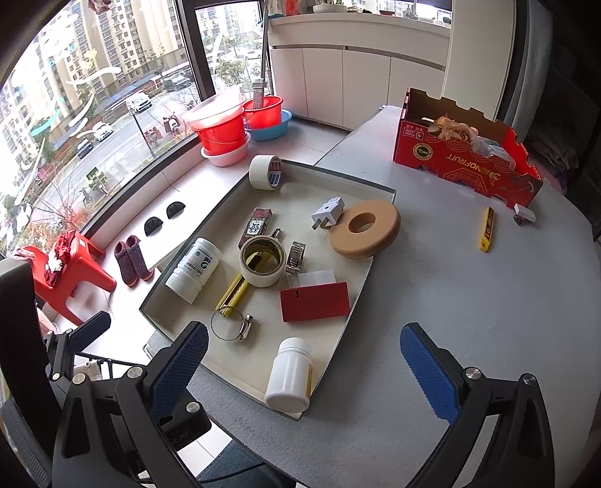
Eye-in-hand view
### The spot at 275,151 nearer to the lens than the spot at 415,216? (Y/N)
N

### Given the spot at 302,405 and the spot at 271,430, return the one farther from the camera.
the spot at 271,430

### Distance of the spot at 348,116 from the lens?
123.9 cm

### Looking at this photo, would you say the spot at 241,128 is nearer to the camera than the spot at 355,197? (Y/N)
N

